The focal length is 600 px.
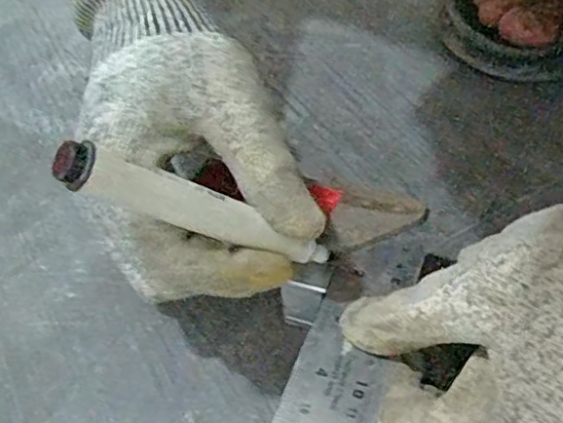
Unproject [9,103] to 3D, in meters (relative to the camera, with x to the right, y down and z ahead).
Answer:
(-0.190, -0.075, 0.418)

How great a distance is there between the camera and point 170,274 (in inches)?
8.45

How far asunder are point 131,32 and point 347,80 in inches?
7.75

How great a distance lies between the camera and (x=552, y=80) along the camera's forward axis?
0.39 meters

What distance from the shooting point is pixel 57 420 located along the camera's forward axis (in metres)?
0.27

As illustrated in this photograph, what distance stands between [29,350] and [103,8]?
0.554 ft

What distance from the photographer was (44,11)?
1.632 ft

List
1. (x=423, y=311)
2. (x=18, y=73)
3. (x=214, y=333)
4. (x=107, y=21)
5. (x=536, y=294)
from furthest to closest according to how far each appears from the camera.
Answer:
1. (x=18, y=73)
2. (x=214, y=333)
3. (x=107, y=21)
4. (x=423, y=311)
5. (x=536, y=294)

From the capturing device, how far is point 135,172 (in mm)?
193

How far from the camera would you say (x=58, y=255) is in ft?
1.09

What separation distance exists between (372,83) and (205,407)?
24.4cm

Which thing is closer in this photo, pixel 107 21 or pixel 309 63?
pixel 107 21

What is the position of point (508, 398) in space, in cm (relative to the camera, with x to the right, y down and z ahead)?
(7.2, 5.9, 18.8)

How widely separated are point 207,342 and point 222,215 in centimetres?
9.8

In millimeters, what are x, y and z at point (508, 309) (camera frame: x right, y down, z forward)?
(73, 31, 192)

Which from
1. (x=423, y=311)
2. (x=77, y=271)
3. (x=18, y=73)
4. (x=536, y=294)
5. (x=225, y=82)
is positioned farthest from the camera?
(x=18, y=73)

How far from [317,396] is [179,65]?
138mm

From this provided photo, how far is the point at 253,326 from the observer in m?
0.30

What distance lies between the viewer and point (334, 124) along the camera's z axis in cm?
38.3

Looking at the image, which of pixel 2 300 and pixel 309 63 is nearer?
pixel 2 300

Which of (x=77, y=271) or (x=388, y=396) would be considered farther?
(x=77, y=271)

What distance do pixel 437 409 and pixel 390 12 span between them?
339 millimetres

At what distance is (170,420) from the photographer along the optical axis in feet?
0.88
